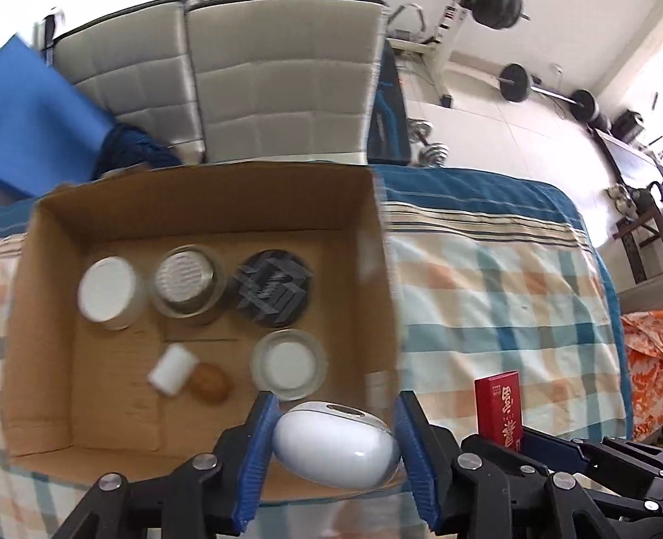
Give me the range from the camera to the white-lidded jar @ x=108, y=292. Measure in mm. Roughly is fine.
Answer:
269 mm, roughly.
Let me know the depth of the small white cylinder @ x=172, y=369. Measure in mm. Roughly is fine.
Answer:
It's 268 mm away.
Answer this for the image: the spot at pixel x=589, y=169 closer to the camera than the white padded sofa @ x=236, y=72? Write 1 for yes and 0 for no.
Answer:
0
